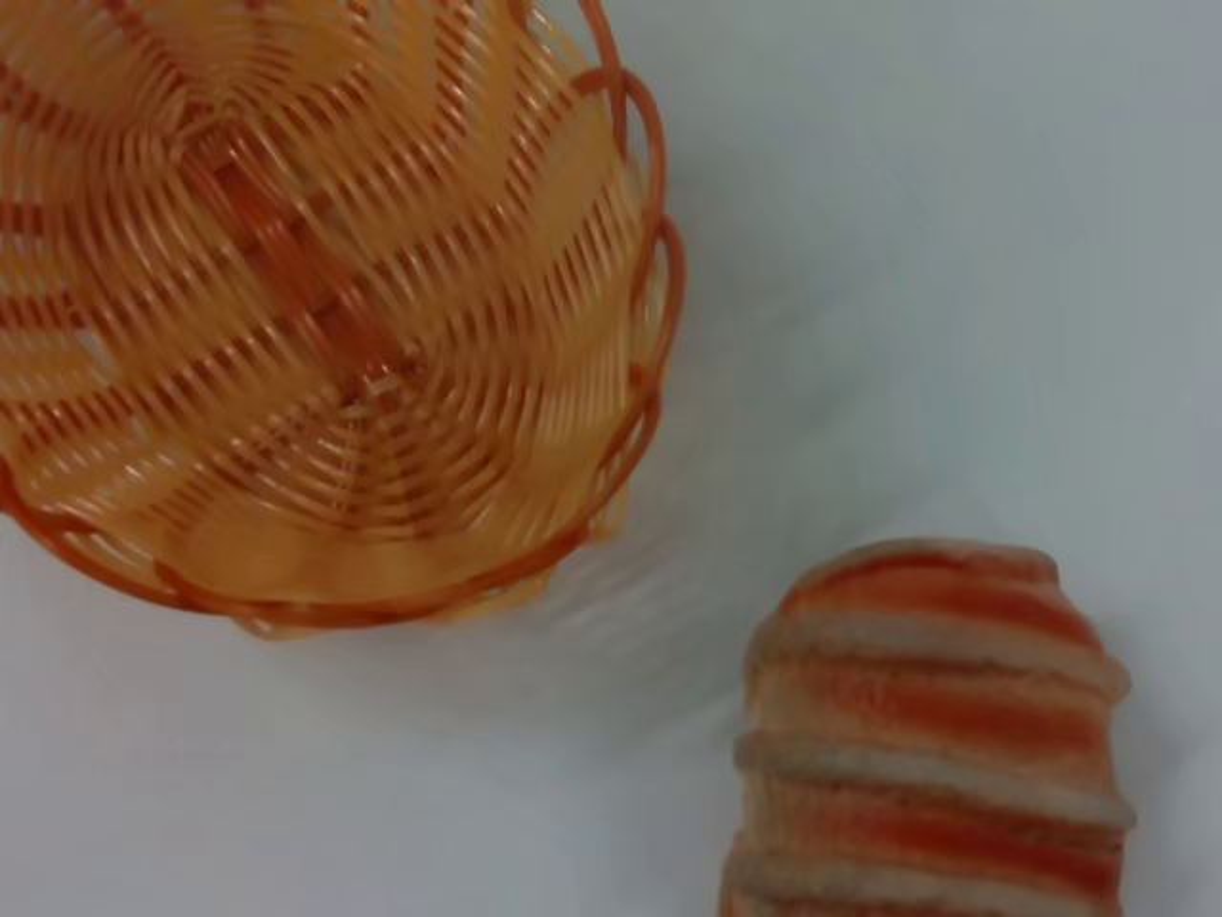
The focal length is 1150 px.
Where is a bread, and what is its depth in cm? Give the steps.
Pixel: (927, 736)
Opposite edges: (747, 728), (1112, 728)
Size in the image = 1112 - 747 = 365 px
Real size ≈ 5.5 cm
Distance = focal length * real size / size in the image = 1150 * 5.5 / 365 = 17.3 cm
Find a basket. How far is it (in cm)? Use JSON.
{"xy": [327, 306], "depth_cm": 22.8}
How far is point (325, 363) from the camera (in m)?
0.223
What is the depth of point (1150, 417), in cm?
22.9
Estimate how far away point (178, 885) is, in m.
0.204
